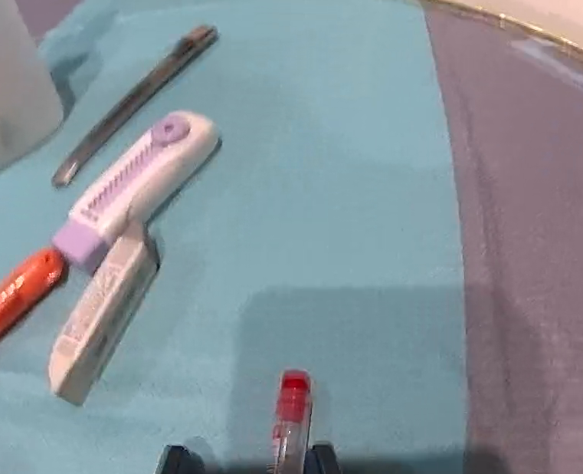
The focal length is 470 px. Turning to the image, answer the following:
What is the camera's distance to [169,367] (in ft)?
0.446

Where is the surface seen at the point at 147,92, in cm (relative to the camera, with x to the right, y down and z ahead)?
(-6.9, -7.4, 22.0)

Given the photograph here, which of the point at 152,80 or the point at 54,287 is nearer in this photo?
the point at 54,287

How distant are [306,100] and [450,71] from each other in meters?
0.078

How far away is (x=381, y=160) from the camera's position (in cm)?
18.4

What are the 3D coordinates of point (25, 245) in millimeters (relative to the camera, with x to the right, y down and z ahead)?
(-107, -1, 172)

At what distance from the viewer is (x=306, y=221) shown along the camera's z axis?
0.167m

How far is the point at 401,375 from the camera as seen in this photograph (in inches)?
5.16

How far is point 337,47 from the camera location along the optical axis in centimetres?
23.8

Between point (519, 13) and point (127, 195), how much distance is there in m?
0.252

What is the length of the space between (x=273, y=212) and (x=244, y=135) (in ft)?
0.150

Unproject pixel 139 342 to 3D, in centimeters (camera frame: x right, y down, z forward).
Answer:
(-4.8, 3.3, 14.2)

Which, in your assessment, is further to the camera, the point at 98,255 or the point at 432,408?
the point at 98,255

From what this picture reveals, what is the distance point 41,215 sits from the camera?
181mm

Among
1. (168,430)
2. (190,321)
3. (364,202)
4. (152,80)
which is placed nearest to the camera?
(168,430)

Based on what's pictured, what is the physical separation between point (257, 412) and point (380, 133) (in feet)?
0.409

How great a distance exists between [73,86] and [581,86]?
280 mm

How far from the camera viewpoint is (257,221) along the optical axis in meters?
0.169

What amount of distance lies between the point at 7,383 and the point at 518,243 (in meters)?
0.187

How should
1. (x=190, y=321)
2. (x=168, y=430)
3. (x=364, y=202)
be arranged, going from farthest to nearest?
(x=364, y=202), (x=190, y=321), (x=168, y=430)

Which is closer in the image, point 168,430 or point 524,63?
point 168,430

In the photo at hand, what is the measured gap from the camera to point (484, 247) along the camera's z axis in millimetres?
157

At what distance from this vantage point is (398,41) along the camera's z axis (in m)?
0.241
